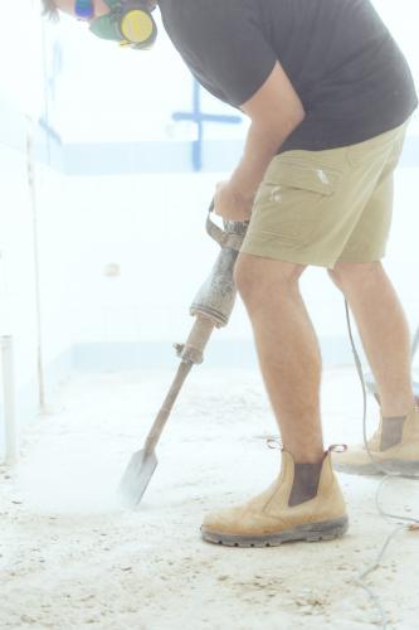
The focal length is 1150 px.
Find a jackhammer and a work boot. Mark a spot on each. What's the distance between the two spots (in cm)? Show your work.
Jackhammer: pixel (193, 349), depth ≈ 253.6 cm
Work boot: pixel (284, 509), depth ≈ 228.3 cm
Offset in the image plane ≈ 36.1 cm
Depth offset = 253.6 - 228.3 = 25.3 cm
Distance = sqrt(offset in the image plane^2 + depth offset^2) = sqrt(36.1^2 + 25.3^2) = 44.1 cm
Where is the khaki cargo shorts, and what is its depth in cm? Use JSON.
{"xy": [327, 203], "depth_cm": 228.3}
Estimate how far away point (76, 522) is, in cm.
239.7
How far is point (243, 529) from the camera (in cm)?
225.1
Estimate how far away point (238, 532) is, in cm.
225.1
